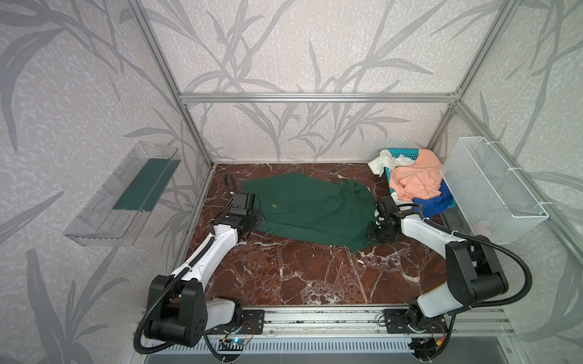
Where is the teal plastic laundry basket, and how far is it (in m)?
(412, 154), 1.173 m
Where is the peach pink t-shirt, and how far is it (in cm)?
(421, 179), 103.5 cm
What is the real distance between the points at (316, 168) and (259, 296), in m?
0.675
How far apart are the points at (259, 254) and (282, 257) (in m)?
0.096
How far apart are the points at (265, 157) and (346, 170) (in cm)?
45.4
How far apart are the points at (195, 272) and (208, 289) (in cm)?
45.3
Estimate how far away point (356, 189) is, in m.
1.100
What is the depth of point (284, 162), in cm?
128.3
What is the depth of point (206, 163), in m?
1.242
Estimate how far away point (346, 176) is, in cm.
118.3
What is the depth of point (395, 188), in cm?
97.6
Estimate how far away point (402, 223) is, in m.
0.657
